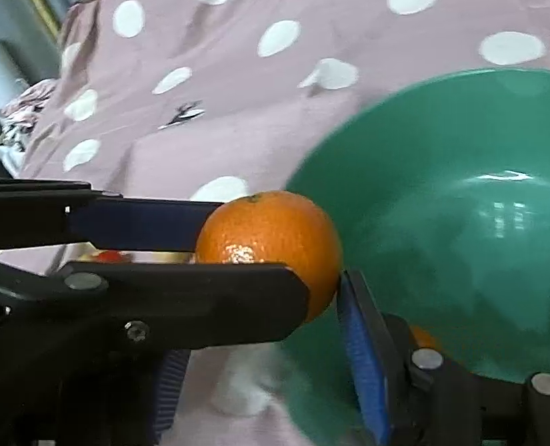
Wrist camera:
Q1. What's the camera's distance to the mandarin at x=271, y=249?
(a) 0.110 m
(b) 0.067 m
A1. a

Q2. Which sits further from the lens, point x=237, y=132 or point x=19, y=34?
(a) point x=237, y=132
(b) point x=19, y=34
A2. b

Q3. How much more distant than point x=207, y=306 is point x=373, y=81?
(a) 0.307 m
(b) 0.191 m
A3. a

Q4. Find the distance between point x=459, y=10 and the camera.
(a) 0.129 m
(b) 0.403 m
(c) 0.228 m
A4. b

Q5. i need the depth for point x=325, y=277
(a) 0.223 m
(b) 0.029 m
(c) 0.057 m
(d) 0.113 m
A5. d

Q6. depth from camera for point x=130, y=437
(a) 0.040 m
(b) 0.063 m
A6. b

